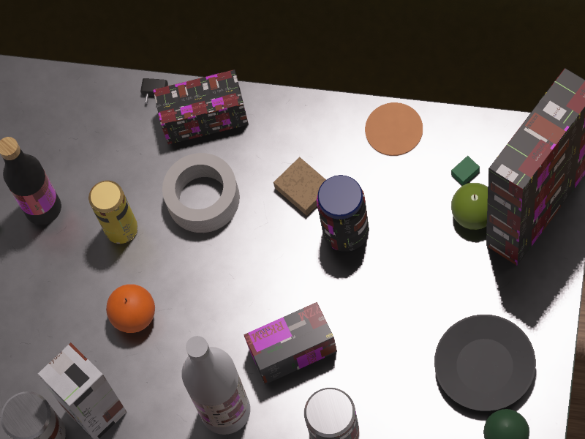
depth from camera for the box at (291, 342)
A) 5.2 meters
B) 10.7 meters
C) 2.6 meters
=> C
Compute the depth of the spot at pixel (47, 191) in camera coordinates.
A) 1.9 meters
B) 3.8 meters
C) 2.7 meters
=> C
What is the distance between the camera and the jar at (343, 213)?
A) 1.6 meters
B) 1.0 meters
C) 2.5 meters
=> C
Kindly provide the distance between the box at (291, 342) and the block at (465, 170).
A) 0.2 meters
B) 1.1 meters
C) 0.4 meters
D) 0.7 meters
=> C
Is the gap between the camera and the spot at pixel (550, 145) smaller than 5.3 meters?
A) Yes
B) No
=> A
